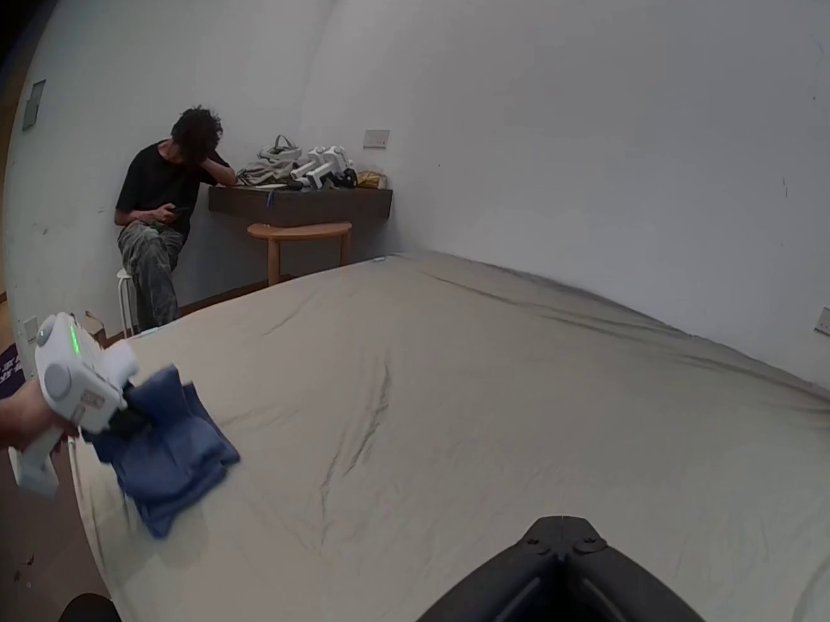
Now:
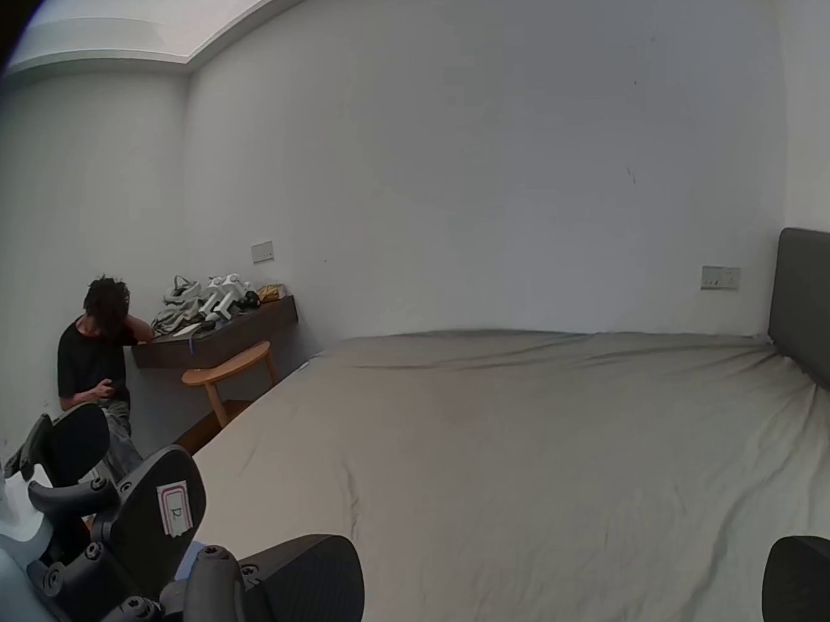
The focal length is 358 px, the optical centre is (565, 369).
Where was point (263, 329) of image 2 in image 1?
[350, 211]
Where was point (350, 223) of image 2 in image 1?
[477, 136]
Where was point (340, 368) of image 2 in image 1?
[417, 273]
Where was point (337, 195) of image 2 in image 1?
[473, 104]
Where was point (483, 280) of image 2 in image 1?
[598, 238]
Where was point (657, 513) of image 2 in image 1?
[740, 550]
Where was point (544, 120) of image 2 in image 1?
[713, 100]
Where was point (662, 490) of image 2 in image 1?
[748, 525]
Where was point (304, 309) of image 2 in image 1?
[399, 208]
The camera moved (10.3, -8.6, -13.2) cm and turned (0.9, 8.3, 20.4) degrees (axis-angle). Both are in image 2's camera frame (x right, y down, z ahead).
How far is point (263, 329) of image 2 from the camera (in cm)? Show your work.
Match in image 1: (350, 211)
Lens distortion: too large to triangulate
Depth ≈ 126.9 cm
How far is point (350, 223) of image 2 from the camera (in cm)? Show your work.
Match in image 1: (477, 136)
Lens distortion: too large to triangulate
Depth ≈ 132.4 cm
